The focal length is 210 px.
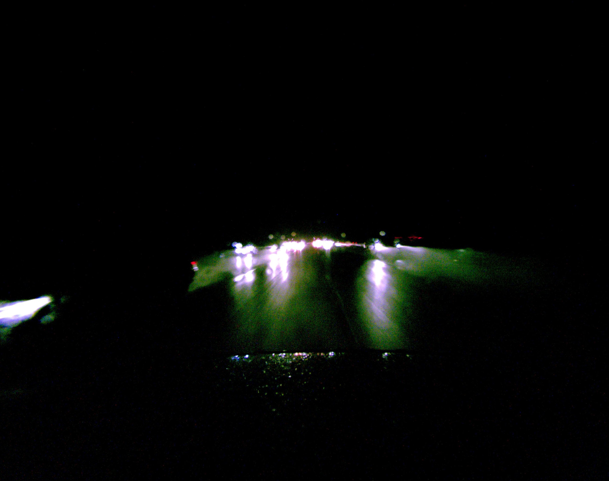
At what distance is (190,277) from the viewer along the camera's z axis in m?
6.95

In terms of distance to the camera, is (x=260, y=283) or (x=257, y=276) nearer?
(x=260, y=283)

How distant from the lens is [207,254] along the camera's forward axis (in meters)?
31.6

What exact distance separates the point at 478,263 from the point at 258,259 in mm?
16535

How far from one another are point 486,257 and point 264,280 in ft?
39.0

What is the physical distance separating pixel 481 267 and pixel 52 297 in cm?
1557

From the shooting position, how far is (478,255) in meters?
12.3

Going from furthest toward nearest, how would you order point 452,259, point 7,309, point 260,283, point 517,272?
point 452,259 → point 517,272 → point 260,283 → point 7,309

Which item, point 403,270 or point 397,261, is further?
point 397,261

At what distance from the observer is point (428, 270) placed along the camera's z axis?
10.4 metres

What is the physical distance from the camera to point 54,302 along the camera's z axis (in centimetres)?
346

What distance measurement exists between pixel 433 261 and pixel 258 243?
64.6m

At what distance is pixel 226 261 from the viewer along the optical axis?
19.5 meters

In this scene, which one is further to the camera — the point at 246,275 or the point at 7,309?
the point at 246,275

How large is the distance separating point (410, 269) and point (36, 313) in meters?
12.3

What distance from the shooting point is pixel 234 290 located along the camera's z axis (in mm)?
7655

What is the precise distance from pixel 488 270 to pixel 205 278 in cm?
1360

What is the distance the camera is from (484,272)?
9574 mm

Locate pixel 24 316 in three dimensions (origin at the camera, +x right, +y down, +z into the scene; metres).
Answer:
(-4.27, 1.12, 3.25)

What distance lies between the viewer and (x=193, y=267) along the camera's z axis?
289 inches

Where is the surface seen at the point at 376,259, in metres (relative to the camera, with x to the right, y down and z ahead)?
(5.68, 1.32, 17.09)

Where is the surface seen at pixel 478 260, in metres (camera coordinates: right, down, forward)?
(9.82, 1.00, 12.12)

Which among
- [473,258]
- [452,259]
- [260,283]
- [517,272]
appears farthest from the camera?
[452,259]
